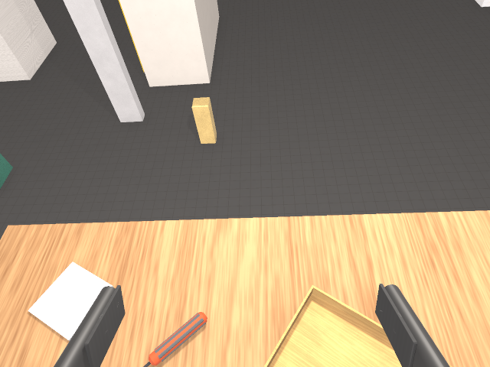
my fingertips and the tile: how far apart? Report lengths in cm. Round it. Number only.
40
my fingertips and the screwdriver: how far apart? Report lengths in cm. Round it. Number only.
30
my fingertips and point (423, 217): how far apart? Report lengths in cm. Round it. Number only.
43
